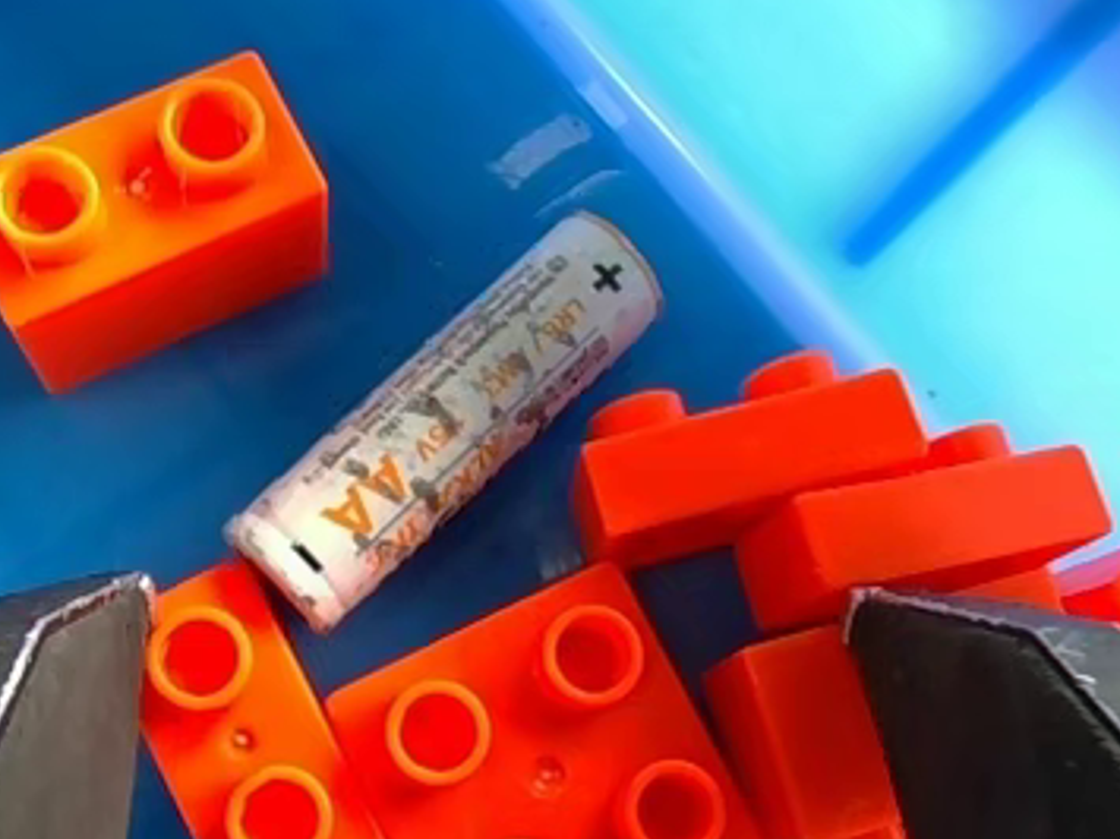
1. How long is the battery in actual size? No need to be exact.
5 cm
2. Camera distance of the battery? No need to be exact.
11 cm
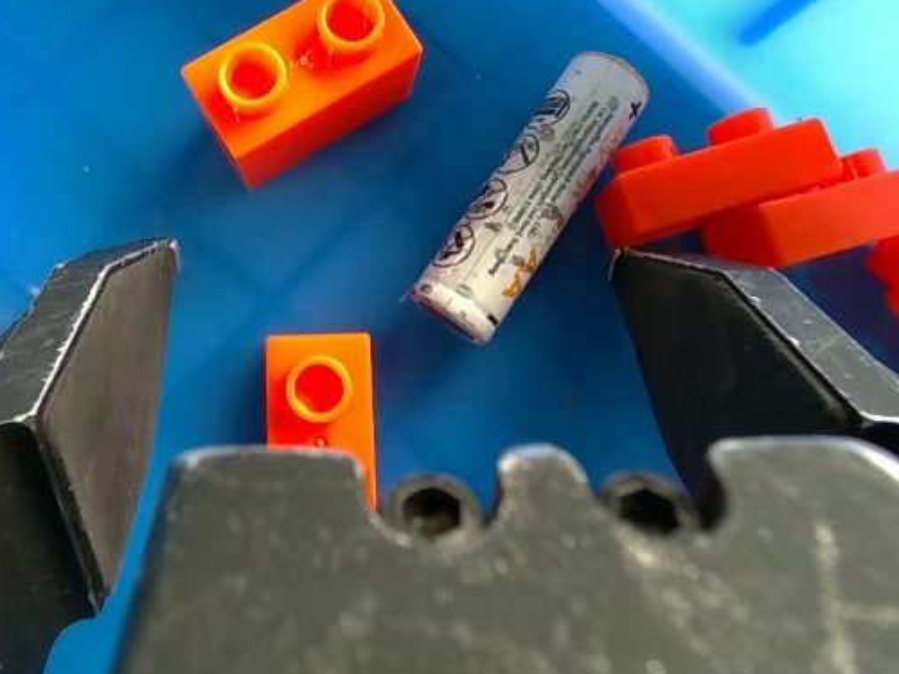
3. Camera distance of the battery? No need to be exact.
10 cm
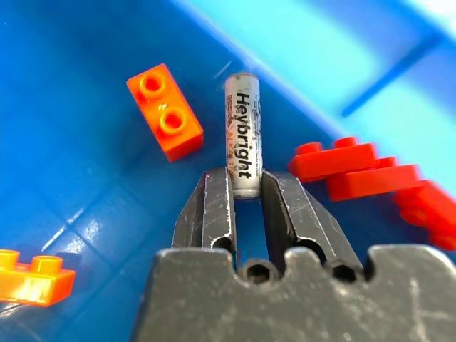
4. Camera distance of the battery? No need to be exact.
10 cm
